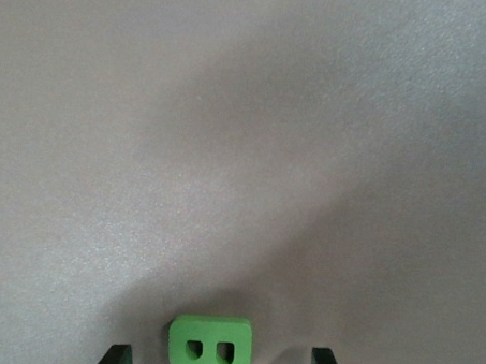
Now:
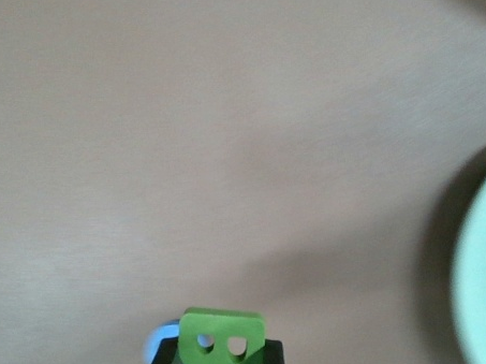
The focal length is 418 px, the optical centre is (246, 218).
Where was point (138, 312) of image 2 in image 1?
[467, 116]
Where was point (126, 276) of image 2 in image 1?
[442, 61]
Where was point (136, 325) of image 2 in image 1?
[465, 136]
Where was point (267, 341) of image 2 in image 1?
on the gripper
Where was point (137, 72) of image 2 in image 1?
out of view
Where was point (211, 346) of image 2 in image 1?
moved
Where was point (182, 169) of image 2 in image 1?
out of view
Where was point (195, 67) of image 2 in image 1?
out of view
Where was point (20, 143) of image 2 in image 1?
out of view
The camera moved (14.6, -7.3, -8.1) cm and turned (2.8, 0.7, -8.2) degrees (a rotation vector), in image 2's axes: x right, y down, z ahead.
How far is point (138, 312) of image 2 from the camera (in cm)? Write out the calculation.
In image 1: (467, 116)
Lens distortion: small
With the camera's turn undone = (467, 116) rotated by (-2.8, -0.7, 8.2) degrees = (469, 169)
Parallax in x = 469 - 138 = 331 px
Pixels from centre = 469 - 246 = 223 px
Depth = (focal length × move right - pixels from centre × move ahead) / parallax = (418 × 14.6 - 223 × (-8.1)) / 331 = (6102.8 - (-1806.3)) / 331 = 7909.1 / 331 = 23.9 cm
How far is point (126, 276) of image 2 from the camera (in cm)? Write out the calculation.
In image 1: (442, 61)
Lens distortion: small
With the camera's turn undone = (442, 61) rotated by (-2.8, -0.7, 8.2) degrees = (451, 113)
Parallax in x = 451 - 126 = 325 px
Pixels from centre = 451 - 246 = 205 px
Depth = (focal length × move right - pixels from centre × move ahead) / parallax = (418 × 14.6 - 205 × (-8.1)) / 325 = (6102.8 - (-1660.5)) / 325 = 7763.3 / 325 = 23.9 cm
